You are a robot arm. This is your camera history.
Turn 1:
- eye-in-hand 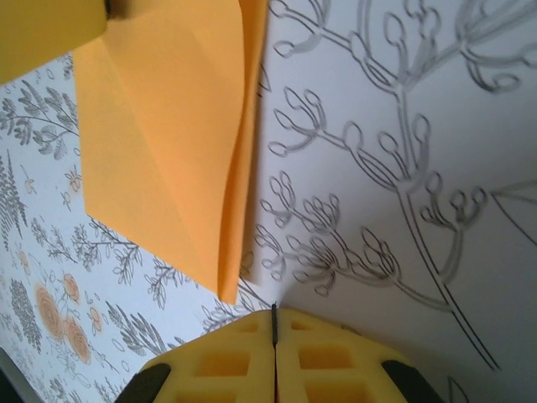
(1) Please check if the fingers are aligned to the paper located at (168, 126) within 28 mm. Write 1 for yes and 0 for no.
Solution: 0
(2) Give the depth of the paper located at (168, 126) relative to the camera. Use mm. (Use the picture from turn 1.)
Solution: 103
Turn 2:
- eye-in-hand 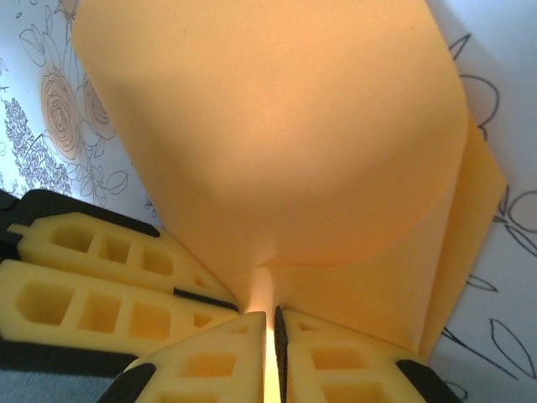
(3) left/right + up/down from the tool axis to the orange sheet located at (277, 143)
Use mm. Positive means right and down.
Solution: (0, -51)
